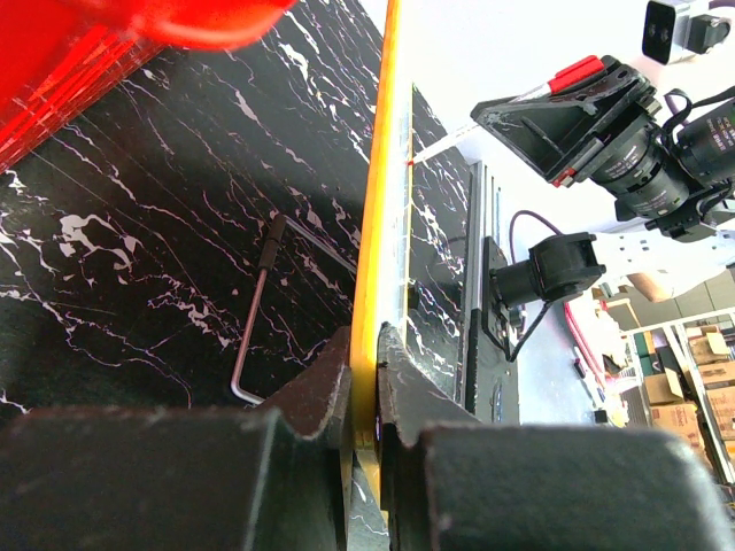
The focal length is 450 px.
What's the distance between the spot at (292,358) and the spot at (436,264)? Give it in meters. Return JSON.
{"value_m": 0.294}

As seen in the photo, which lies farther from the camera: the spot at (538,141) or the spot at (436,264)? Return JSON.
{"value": "spot at (436,264)"}

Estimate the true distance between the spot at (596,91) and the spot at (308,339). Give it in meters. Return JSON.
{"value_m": 0.294}

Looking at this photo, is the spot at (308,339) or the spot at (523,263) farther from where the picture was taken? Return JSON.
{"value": "spot at (523,263)"}

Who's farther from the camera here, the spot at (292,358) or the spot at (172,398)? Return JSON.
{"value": "spot at (292,358)"}

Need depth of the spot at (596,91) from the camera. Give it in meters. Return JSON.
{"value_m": 0.342}

